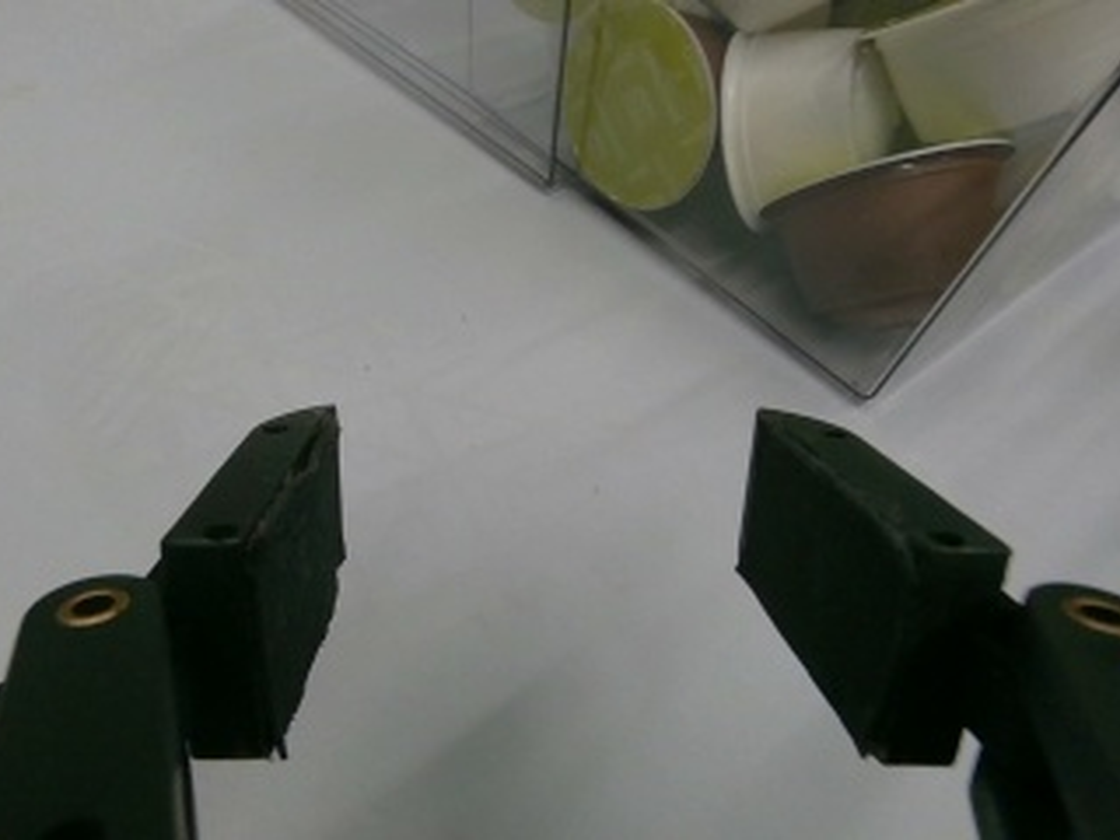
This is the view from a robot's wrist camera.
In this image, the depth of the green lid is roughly 0.238m.
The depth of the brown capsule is 0.199m.
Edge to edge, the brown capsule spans 0.053m.
